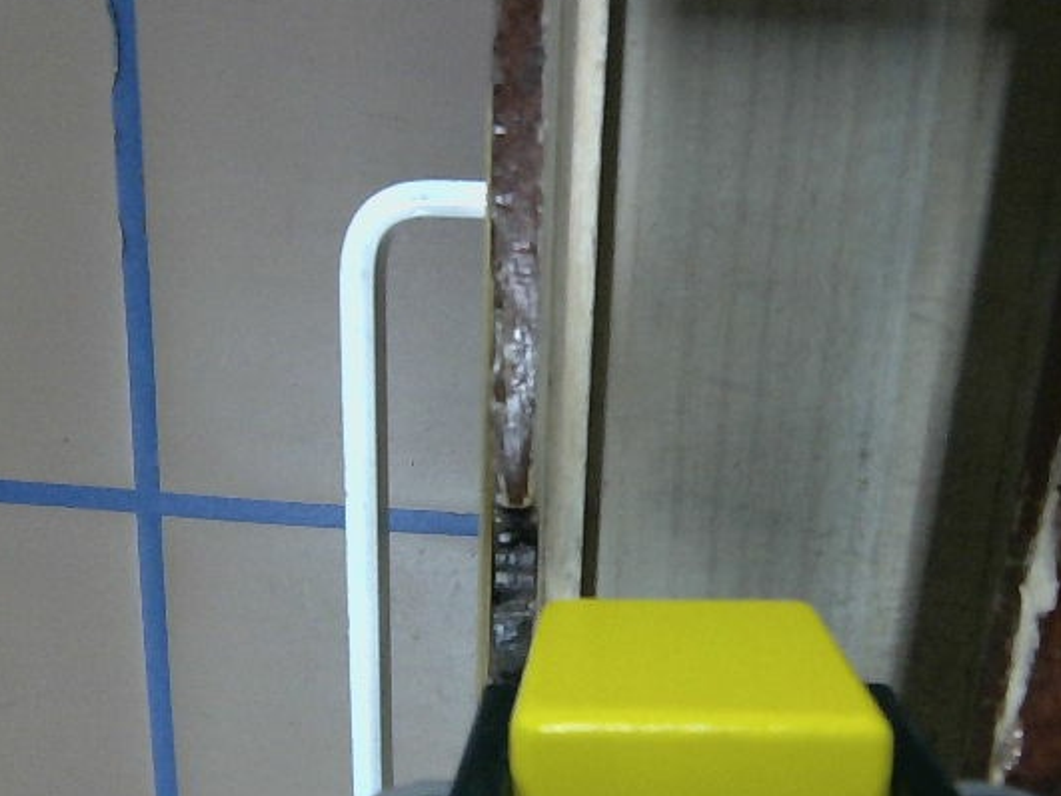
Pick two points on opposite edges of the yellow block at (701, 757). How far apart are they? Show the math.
Physical span ≈ 5.1 cm
Edge pixels: (512, 757), (890, 757)
Span in the image = 890 - 512 = 378 px
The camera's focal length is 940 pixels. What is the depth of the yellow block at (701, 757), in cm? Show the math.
Depth = focal length × physical span / span in the image = 940 × 5.1 / 378 = 12.7 cm
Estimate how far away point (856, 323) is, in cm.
22.9
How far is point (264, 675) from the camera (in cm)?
40.3
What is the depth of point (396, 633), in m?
0.40
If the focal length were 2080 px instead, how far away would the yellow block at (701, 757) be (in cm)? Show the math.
Depth = focal length × physical span / span in the image = 2080 × 5.1 / 378 = 28.1 cm
